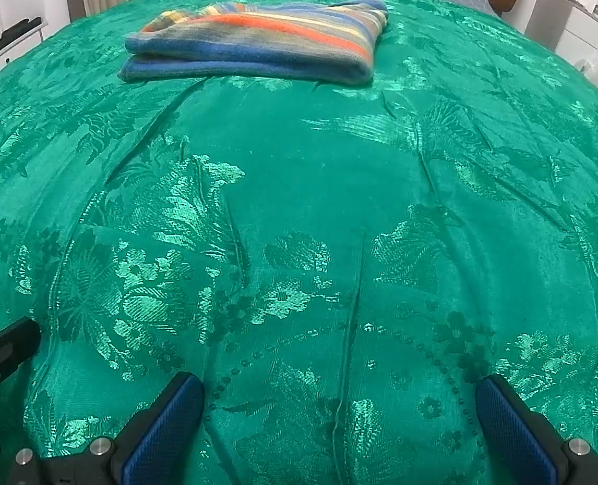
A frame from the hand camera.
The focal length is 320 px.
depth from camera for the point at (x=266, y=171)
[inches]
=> 5.4 inches
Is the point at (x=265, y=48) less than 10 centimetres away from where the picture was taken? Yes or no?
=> no
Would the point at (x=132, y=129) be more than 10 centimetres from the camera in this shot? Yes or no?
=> yes
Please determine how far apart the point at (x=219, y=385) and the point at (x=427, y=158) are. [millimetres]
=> 135 millimetres
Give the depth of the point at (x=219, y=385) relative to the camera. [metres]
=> 0.091 metres
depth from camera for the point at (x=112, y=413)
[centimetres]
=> 8.3 centimetres
